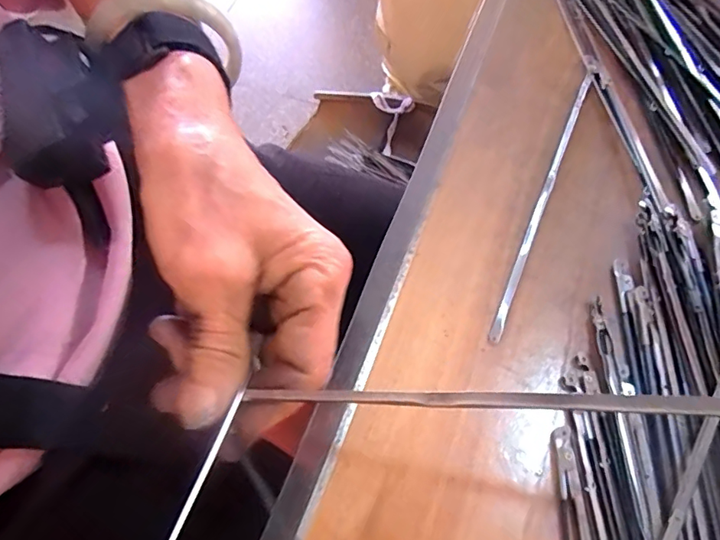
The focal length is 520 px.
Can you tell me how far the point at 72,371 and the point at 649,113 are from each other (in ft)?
1.10

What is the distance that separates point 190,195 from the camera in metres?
0.19

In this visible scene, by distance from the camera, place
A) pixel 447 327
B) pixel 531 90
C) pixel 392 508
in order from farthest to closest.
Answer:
pixel 531 90 > pixel 447 327 > pixel 392 508

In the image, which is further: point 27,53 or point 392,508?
point 27,53

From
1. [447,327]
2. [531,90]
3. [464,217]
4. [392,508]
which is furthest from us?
[531,90]

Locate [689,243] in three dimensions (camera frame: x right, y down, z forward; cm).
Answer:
(15.2, -1.2, 22.8)

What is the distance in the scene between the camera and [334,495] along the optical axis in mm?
213

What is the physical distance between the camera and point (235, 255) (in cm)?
18.7

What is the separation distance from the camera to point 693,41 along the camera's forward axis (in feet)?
0.96

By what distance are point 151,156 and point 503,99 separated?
0.635 feet

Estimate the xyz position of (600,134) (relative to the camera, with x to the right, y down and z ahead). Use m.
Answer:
(0.133, -0.075, 0.277)

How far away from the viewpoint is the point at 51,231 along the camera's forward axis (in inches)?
11.11

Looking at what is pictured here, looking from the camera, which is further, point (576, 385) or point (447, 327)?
point (447, 327)

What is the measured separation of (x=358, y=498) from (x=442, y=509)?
34 mm

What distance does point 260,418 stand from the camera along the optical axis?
19.3 cm

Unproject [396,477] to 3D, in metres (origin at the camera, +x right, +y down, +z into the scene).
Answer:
(0.016, 0.086, 0.213)

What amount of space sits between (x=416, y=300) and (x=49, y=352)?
0.19 meters

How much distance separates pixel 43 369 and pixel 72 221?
3.05 inches

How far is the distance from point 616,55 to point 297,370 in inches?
10.38

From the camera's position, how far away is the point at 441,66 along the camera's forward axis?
0.92 m

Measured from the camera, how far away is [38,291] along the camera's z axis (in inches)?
10.80

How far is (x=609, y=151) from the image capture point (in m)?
0.27

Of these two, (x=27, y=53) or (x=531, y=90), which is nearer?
(x=27, y=53)
